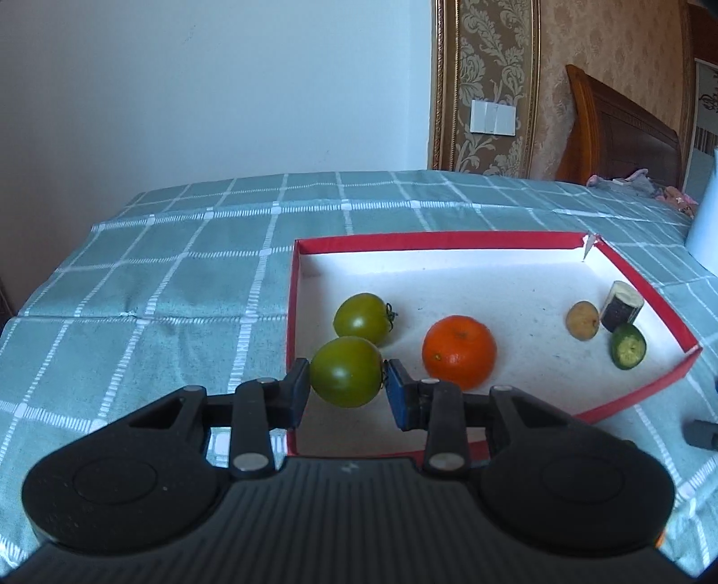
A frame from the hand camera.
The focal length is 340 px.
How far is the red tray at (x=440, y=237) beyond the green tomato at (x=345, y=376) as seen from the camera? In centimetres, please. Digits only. 15.1
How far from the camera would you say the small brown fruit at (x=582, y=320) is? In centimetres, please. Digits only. 20.7
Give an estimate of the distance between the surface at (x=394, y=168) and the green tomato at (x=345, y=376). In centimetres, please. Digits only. 80.7
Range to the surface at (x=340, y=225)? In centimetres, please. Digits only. 37.8
